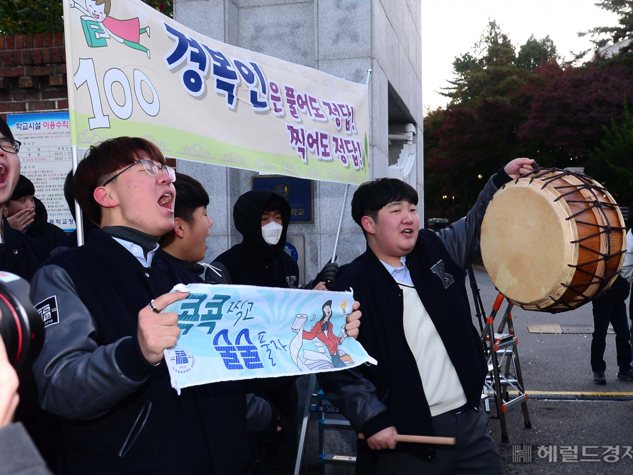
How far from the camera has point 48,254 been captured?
9.66ft

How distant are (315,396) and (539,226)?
7.49ft

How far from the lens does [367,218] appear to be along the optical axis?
9.97 feet

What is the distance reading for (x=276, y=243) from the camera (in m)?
4.04

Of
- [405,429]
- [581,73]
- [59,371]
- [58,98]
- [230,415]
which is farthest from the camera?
[581,73]

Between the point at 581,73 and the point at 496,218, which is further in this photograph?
the point at 581,73

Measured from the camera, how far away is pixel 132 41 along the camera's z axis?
115 inches

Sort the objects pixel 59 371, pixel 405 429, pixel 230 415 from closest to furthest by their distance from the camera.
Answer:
pixel 59 371 → pixel 230 415 → pixel 405 429

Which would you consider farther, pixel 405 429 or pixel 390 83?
pixel 390 83

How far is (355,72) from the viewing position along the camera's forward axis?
5423mm

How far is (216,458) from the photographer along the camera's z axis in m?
1.87

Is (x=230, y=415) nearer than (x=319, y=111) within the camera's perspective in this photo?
Yes

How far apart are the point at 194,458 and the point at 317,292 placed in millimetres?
768

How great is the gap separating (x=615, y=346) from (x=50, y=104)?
27.4ft

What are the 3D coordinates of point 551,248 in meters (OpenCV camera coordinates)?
(1.04, 0.05, 2.66)

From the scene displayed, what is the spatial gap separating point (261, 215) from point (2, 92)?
341cm

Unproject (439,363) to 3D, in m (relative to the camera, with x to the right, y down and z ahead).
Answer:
(0.56, 0.58, 2.74)

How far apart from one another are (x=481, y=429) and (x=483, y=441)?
5cm

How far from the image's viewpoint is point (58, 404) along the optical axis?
5.46 ft

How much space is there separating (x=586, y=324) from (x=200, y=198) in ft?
32.5

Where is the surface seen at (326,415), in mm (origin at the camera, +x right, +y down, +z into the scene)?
(75, 1327, 4462)

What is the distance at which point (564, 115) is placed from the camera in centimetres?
2639

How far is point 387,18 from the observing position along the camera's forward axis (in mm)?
6162
